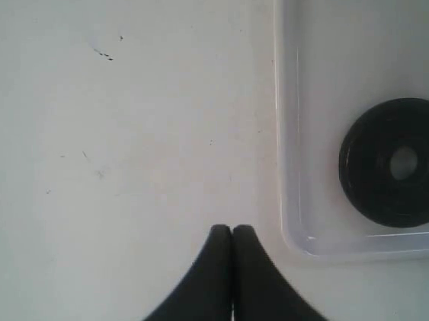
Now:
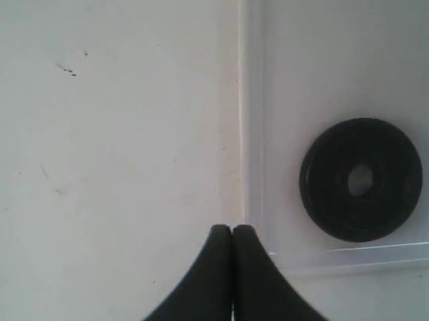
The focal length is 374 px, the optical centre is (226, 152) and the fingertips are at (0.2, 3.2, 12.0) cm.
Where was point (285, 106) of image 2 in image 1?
[322, 89]
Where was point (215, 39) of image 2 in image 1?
[249, 23]
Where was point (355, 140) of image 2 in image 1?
[398, 121]
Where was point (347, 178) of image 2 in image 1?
[389, 161]
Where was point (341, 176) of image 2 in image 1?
[383, 160]
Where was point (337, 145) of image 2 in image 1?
[379, 127]
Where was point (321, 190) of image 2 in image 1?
[362, 174]
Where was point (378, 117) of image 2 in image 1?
[422, 97]
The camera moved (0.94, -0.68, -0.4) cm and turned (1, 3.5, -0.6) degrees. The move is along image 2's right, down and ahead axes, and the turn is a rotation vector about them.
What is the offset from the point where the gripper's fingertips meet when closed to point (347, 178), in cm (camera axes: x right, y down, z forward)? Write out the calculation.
Match in image 1: (389, 161)
Lens distortion: small
Without the rotation = (389, 161) rotated by (-1, -3.5, 0.6) degrees = (362, 169)
Disparity in x = 362 - 347 = 15 px
Pixels from centre = 362 - 226 = 136 px
Depth = (focal length * move right - pixels from centre * move ahead) / disparity = (374 * 0.94 - 136 * (-0.4)) / 15 = (351.56 - (-54.4)) / 15 = 405.96 / 15 = 27.1 cm
Right of the camera = (x - centre x) * depth / focal length = (347 - 226) * 27.1 / 374 = 8.8 cm
Down from the camera = (y - centre y) * depth / focal length = (178 - 152) * 27.1 / 374 = 1.9 cm
Offset = (right, down, depth) - fingertips = (8.8, 1.9, 27.1) - (0.2, 3.2, 12.0) = (8.6, -1.3, 15.1) cm
Between the fingers? no
